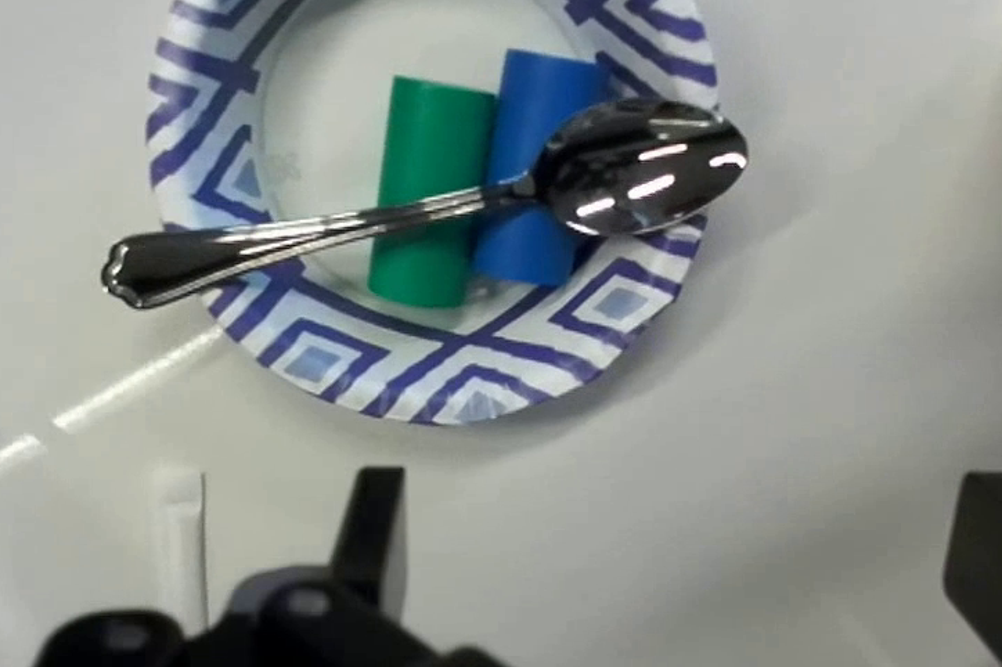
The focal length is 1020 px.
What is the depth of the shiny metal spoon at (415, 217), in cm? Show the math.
Actual size: about 16.9 cm
Edge pixels: (109, 290), (745, 140)
Size in pixels = sqrt((745 - 109)^2 + (290 - 140)^2) = 653 px
Distance from the camera = focal length * actual size / size in pixels = 1020 * 16.9 / 653 = 26.4 cm
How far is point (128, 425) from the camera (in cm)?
32.5
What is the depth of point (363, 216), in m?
0.266
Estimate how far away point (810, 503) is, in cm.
33.8
